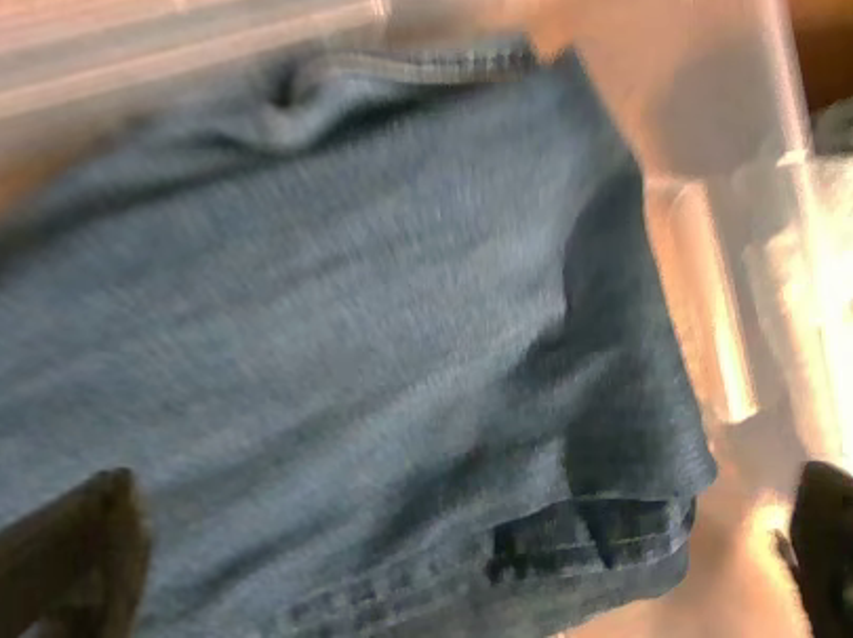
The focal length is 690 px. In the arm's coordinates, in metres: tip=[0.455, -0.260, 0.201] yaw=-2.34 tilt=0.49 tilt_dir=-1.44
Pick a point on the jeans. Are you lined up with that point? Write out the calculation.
Jeans: pixel (310, 312)
Spot straight below the gripper: (340, 330)
Error right in the image ~ -0.009 m
Error up in the image ~ 0.007 m
Image right, in the arm's axes = (cos(yaw), sin(yaw)) = (cos(-2.34), sin(-2.34)) = (-0.696, -0.718)
Image up, in the arm's axes = (-sin(yaw), cos(yaw)) = (0.718, -0.696)
Move = error right * image right + error up * image up = -0.009 * (-0.696, -0.718) + 0.007 * (0.718, -0.696) = (0.011, 0.002) m
Goal = tip + move = (0.455, -0.260) + (0.011, 0.002) = (0.466, -0.258) m
Distance to move = sqrt(0.011**2 + 0.002**2) = 0.011 m
Lined up (within 0.02 m)? 0.011 < 0.02, so yes
